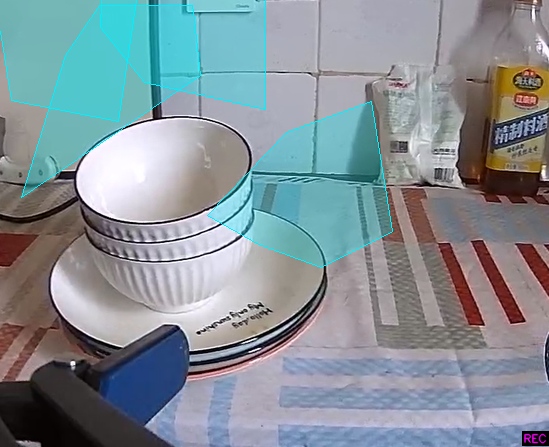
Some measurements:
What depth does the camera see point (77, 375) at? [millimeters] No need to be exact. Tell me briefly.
The depth at point (77, 375) is 95 mm.
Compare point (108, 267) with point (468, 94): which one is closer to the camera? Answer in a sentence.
Between point (108, 267) and point (468, 94), the one closer to the camera is point (108, 267).
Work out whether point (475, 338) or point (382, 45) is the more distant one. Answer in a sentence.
Of point (475, 338) and point (382, 45), the one with the larger depth is point (382, 45).
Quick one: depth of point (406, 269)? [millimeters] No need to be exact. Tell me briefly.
The camera is separated from point (406, 269) by 518 mm.
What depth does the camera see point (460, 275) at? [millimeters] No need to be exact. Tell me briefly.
The camera is separated from point (460, 275) by 504 mm.
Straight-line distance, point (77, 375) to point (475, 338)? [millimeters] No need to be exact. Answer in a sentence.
In the real scene, point (77, 375) and point (475, 338) are separated by 389 mm, point to point.
